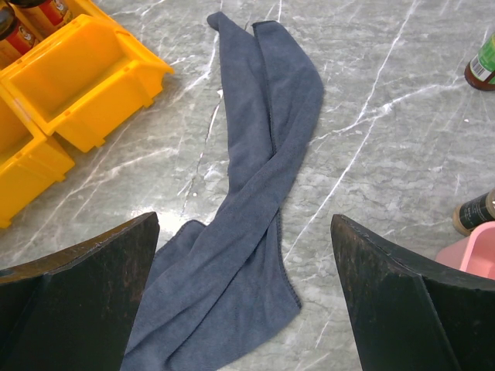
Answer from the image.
Prompt: lateral delta fingertips to the cloth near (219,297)
Round it.
Response: 3 cm left

Prompt: Is the small dark-capped bottle near (476,212) left or right of the gripper, and by how much? Round it.
Response: 23 cm right

